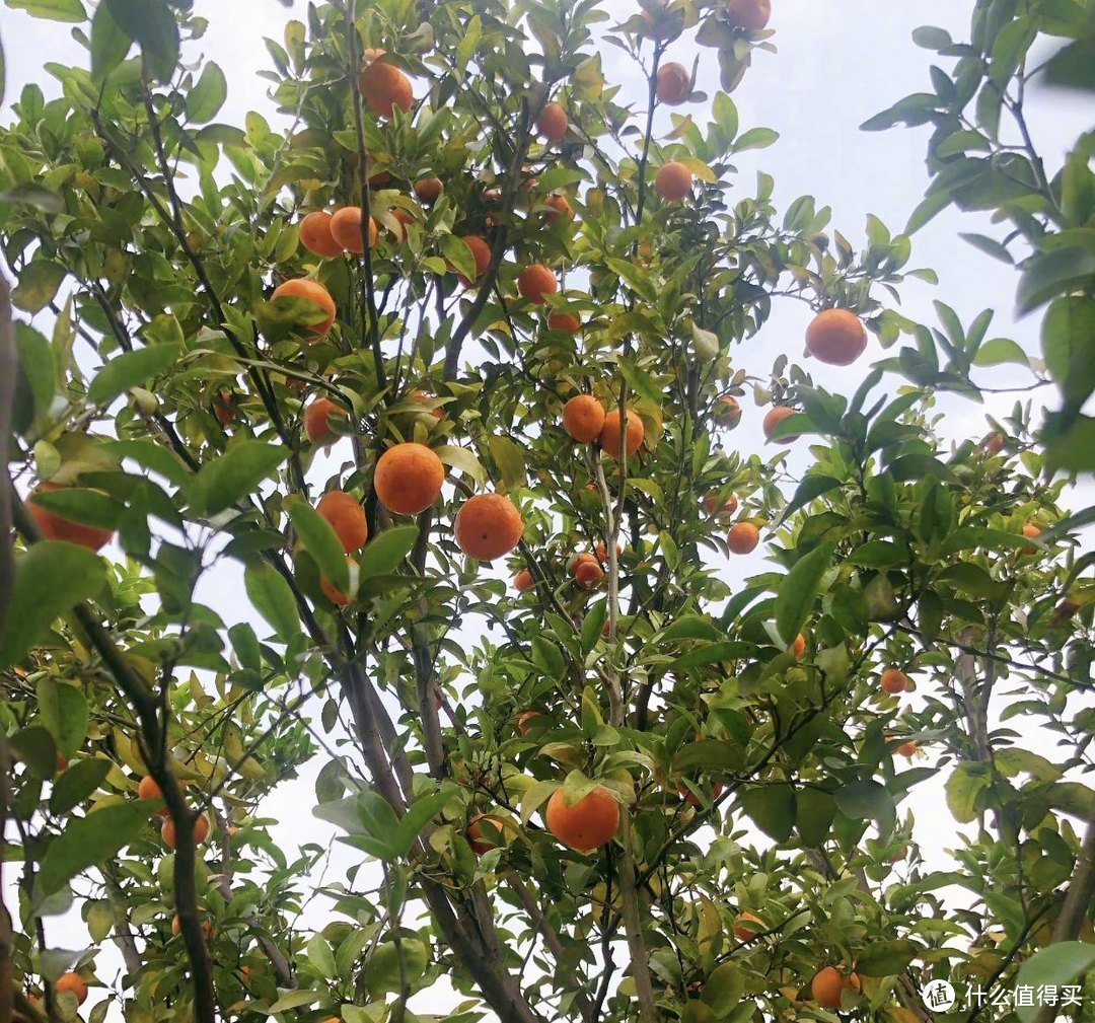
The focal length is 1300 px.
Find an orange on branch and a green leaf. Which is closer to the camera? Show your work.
Orange on branch: at (65, 525), depth ≈ 91.0 cm
Green leaf: at (89, 844), depth ≈ 72.8 cm
Depths: 72.8 < 91.0
Answer: green leaf
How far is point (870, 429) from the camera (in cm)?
111.3
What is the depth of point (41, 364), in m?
0.722
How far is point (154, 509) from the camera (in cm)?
76.1
